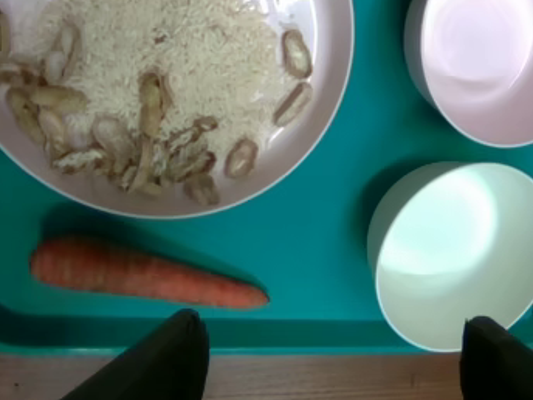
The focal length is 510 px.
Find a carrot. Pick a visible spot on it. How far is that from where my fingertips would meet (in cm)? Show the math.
Where the fingertips would meet: at (331, 336), depth ≈ 9.5 cm
Carrot: at (78, 264), depth ≈ 24.6 cm
Forward = object depth − fingertip depth = 24.6 − 9.5 = 15.1 cm
Right of the fingertips ≈ -12.6 cm
Down from the fingertips ≈ 1.8 cm
Distance = √(forward² + right² + down²) = √(15.1² + (-12.6)² + 1.8²) = 19.7 cm
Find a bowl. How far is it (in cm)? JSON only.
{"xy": [508, 16], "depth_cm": 30.4}
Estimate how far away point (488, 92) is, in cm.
31.5
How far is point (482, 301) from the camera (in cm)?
33.0
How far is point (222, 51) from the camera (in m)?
0.256
